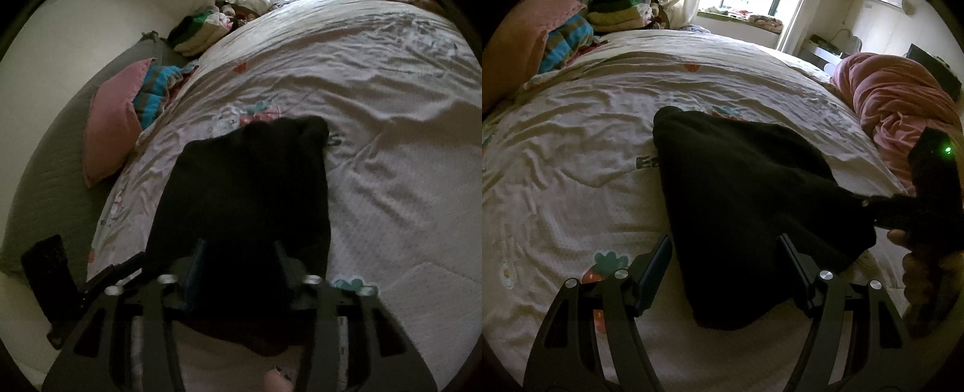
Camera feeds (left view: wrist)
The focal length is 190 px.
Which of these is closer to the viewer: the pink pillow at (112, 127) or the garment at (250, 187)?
the garment
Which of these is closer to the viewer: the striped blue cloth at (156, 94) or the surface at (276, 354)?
the surface at (276, 354)
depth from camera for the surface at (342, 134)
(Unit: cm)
about 16.1 cm
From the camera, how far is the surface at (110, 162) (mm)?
about 665 mm
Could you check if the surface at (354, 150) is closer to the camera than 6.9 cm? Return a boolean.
false
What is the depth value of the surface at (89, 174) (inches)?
about 27.1 in
